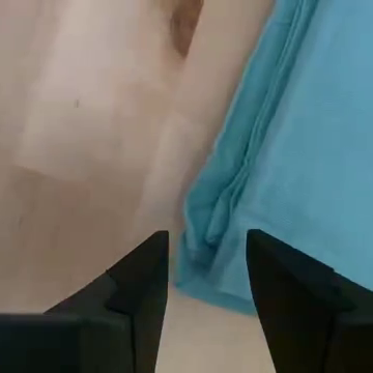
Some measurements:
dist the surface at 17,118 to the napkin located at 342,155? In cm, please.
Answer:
12.7 cm
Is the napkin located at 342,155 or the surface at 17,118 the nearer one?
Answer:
the surface at 17,118
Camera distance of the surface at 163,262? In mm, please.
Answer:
84 mm
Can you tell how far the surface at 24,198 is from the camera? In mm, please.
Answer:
104 mm
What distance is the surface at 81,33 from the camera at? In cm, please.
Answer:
10.8 cm
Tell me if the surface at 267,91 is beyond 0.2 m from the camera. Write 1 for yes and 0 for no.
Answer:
0
